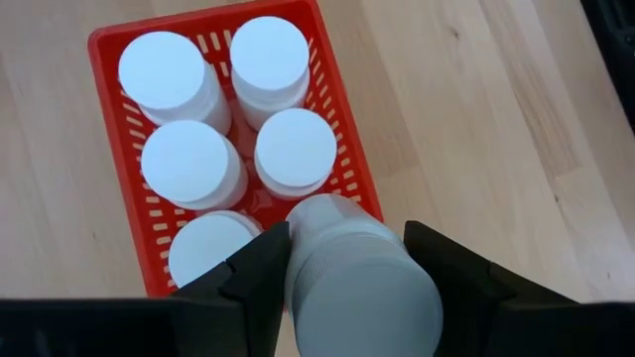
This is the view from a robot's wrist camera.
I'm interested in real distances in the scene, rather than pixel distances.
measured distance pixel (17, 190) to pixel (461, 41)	324 mm
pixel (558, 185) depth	234 mm
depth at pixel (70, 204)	196 mm
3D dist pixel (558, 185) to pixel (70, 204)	332 mm
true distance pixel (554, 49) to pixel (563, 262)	175 mm
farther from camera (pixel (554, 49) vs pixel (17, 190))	Pixel (554, 49)
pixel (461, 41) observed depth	252 mm
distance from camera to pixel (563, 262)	220 mm
